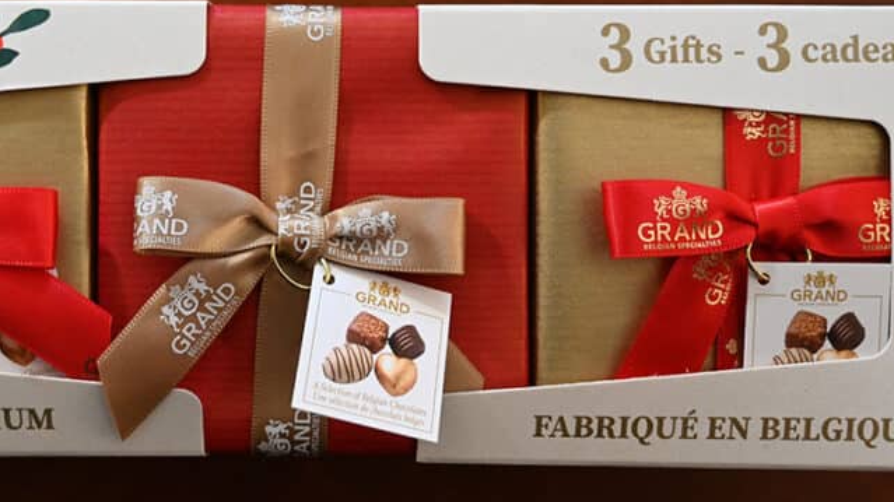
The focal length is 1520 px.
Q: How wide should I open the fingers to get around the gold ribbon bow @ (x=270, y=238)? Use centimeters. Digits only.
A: 10.8
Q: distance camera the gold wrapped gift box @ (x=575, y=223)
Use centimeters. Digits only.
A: 41.9
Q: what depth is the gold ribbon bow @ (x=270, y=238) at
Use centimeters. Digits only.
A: 41.4
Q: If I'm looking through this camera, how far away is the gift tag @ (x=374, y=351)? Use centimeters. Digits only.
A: 40.9
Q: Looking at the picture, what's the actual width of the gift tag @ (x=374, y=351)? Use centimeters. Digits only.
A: 4.7
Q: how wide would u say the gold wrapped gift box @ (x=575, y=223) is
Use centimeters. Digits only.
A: 10.3
